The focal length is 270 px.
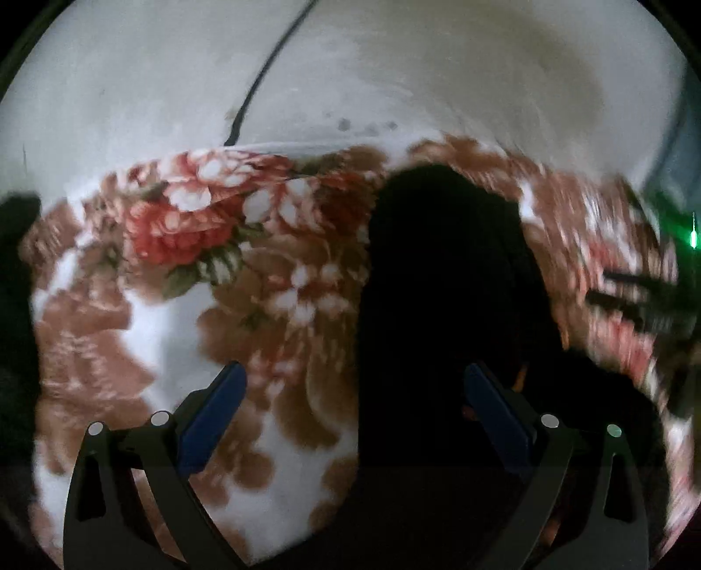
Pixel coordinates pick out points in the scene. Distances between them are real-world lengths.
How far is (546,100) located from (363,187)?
0.39 meters

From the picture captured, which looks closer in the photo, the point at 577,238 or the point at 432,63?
the point at 432,63

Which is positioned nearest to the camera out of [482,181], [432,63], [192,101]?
[192,101]

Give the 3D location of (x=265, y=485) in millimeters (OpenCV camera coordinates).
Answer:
(-61, 134, 141)

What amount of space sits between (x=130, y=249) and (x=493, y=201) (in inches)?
15.68

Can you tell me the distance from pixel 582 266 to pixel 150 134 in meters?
0.66

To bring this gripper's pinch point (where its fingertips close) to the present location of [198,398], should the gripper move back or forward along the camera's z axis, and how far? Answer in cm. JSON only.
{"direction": "back", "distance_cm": 5.3}

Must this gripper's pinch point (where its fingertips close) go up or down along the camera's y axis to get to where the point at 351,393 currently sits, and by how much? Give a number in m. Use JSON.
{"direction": "down", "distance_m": 0.043}

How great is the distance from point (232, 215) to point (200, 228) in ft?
0.11

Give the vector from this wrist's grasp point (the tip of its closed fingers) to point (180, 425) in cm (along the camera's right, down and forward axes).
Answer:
(-5.4, 0.7, -6.8)

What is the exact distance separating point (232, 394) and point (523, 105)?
52.2 cm

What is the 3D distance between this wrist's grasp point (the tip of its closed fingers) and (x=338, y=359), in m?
0.07

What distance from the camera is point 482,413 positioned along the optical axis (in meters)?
0.09

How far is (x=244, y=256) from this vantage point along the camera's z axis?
0.22 metres

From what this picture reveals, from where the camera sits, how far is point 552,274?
30.1 cm

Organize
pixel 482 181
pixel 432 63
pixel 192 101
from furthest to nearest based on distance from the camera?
1. pixel 482 181
2. pixel 432 63
3. pixel 192 101

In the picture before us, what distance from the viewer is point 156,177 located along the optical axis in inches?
8.99

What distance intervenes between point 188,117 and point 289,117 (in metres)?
0.13

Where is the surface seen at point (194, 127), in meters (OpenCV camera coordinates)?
(-0.192, -0.193, 0.236)

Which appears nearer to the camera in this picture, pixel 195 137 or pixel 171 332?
pixel 171 332

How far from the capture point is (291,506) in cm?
13.5

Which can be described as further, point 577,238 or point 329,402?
point 577,238

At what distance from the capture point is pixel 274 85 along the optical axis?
0.23 meters

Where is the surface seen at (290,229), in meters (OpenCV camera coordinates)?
(-0.060, -0.056, 0.241)

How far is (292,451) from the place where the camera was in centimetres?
16.1

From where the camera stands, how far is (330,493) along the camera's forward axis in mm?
146

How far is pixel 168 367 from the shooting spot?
0.539 ft
